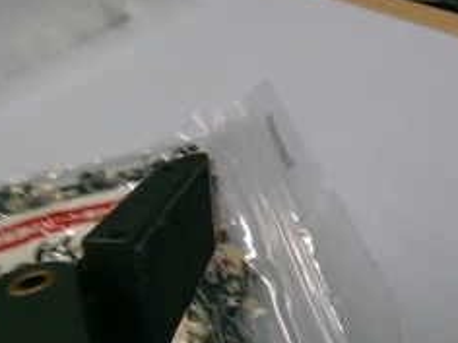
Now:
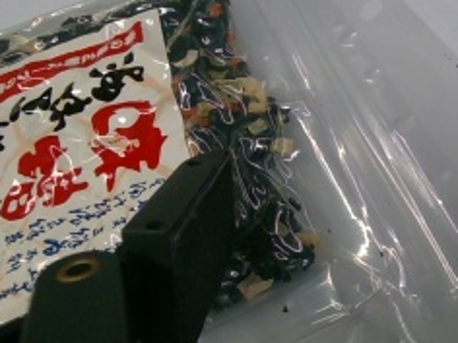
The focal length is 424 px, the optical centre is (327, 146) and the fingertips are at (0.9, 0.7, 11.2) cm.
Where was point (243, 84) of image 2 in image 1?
[224, 249]
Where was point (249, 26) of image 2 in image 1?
[231, 200]
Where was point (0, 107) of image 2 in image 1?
[25, 248]
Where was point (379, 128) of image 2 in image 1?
[320, 297]
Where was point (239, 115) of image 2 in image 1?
[220, 275]
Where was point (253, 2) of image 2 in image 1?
[235, 180]
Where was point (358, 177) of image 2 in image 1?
[302, 331]
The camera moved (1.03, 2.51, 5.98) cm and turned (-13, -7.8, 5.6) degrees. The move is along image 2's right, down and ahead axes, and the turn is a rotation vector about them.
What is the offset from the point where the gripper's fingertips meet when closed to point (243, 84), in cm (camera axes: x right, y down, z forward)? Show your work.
In image 1: (224, 249)
Lens distortion: small
With the camera's turn undone = (224, 249) rotated by (13, 7.8, -5.6) degrees = (291, 156)
Parallax in y = 156 - 84 = 72 px
Pixels from centre = 156 - 146 = 10 px
Depth = (focal length * move down - pixels from centre * move ahead) / parallax = (424 * 2.51 - 10 * 5.98) / 72 = (1064.24 - 59.8) / 72 = 1004.44 / 72 = 14.0 cm
Right of the camera = (x - centre x) * depth / focal length = (243 - 327) * 14.0 / 424 = -2.8 cm
Down from the camera = (y - centre y) * depth / focal length = (84 - 146) * 14.0 / 424 = -2.0 cm
From the fingertips = (right, down, depth) - fingertips = (-2.8, -2.0, 14.0) - (0.9, 0.7, 11.2) = (-3.7, -2.7, 2.8) cm
Between the fingers? no
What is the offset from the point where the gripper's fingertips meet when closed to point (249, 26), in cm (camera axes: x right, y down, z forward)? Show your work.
In image 1: (231, 200)
Lens distortion: small
With the camera's turn undone = (231, 200) rotated by (13, 7.8, -5.6) degrees = (292, 109)
Parallax in y = 109 - 26 = 83 px
Pixels from centre = 109 - 146 = -37 px
Depth = (focal length * move down - pixels from centre * move ahead) / parallax = (424 * 2.51 - (-37) * 5.98) / 83 = (1064.24 - (-221.26)) / 83 = 1285.5 / 83 = 15.5 cm
Right of the camera = (x - centre x) * depth / focal length = (249 - 327) * 15.5 / 424 = -2.9 cm
Down from the camera = (y - centre y) * depth / focal length = (26 - 146) * 15.5 / 424 = -4.4 cm
From the fingertips = (right, down, depth) - fingertips = (-2.9, -4.4, 15.5) - (0.9, 0.7, 11.2) = (-3.8, -5.1, 4.3) cm
Between the fingers? no
